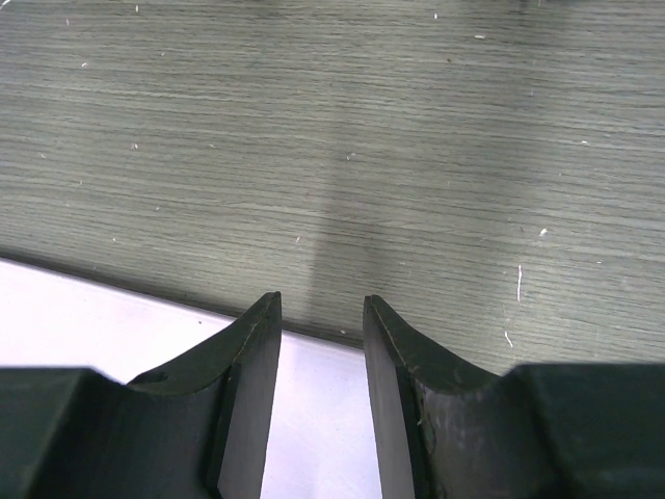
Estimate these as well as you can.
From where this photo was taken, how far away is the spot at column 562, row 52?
Its depth is about 17.3 cm.
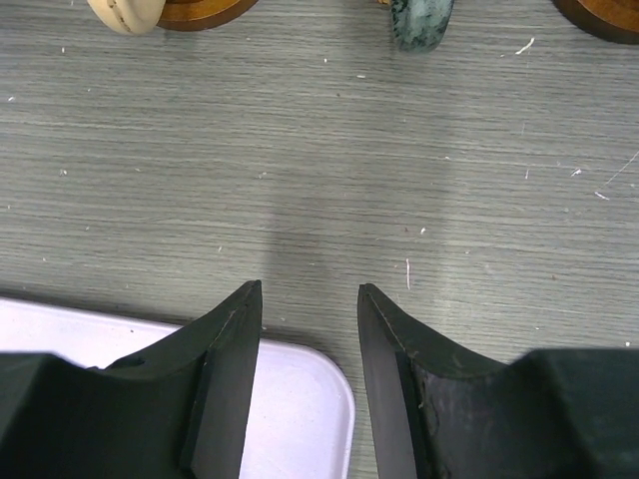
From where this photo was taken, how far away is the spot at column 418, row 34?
Its depth is about 14.7 cm.
